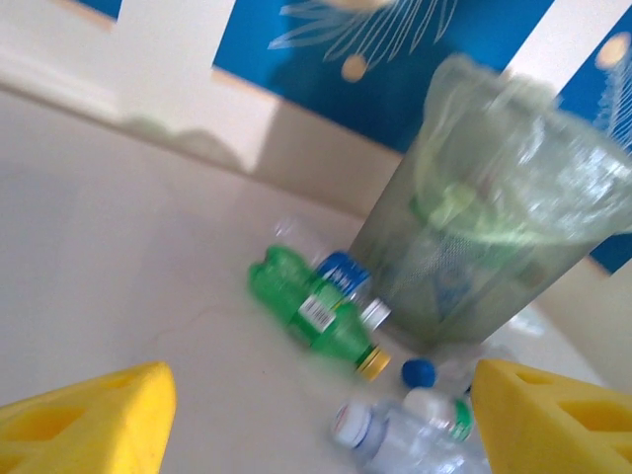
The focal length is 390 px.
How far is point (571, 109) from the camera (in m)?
0.692
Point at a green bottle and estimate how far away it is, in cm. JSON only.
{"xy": [308, 305], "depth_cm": 35.7}
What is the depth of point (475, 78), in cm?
34.5
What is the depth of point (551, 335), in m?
0.714
